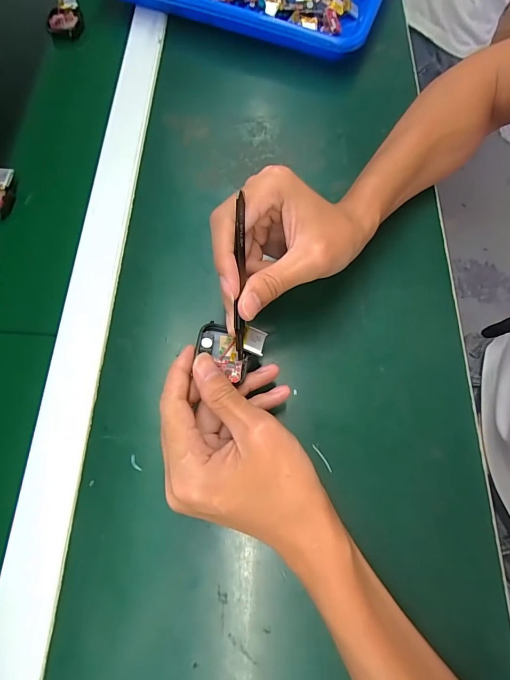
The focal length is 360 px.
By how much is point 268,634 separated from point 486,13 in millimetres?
995

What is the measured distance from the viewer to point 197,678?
8.83 inches

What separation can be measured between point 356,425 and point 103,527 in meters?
0.196

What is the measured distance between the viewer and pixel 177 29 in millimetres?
446

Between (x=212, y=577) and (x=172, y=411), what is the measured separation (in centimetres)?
12.4

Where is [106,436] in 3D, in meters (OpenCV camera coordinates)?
(-0.112, 0.073, 0.272)

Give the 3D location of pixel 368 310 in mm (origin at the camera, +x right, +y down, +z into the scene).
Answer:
(98, -25, 312)

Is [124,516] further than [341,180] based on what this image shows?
No

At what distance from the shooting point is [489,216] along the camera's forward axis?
1.198 m

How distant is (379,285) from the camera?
0.320 meters

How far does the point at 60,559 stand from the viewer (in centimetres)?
24.5

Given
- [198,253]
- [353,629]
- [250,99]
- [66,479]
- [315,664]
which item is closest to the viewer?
[353,629]

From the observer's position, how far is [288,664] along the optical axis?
227 millimetres

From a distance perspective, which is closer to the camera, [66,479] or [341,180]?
[66,479]

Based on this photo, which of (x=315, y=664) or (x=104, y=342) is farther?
(x=104, y=342)

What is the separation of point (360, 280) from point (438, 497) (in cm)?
18.0

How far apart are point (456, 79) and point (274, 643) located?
47.5 centimetres

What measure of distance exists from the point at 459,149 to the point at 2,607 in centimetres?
50.8

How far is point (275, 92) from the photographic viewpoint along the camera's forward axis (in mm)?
410

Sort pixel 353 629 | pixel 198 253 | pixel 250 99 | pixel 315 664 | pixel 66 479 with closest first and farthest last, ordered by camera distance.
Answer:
pixel 353 629 → pixel 315 664 → pixel 66 479 → pixel 198 253 → pixel 250 99

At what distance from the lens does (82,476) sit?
0.863 feet

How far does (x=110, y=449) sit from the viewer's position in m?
0.269

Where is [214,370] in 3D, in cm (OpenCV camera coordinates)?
(-2.6, 2.0, 23.1)
